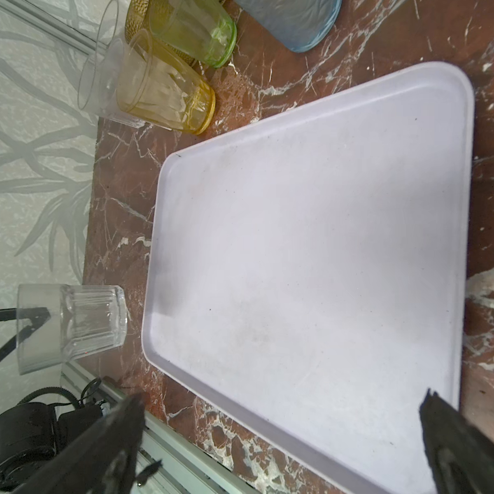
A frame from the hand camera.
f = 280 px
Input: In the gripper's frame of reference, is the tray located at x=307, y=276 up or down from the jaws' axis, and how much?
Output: 3.9 cm down
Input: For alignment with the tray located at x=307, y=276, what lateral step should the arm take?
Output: 2.7 cm right
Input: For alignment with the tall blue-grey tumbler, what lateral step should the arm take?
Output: 2.1 cm right
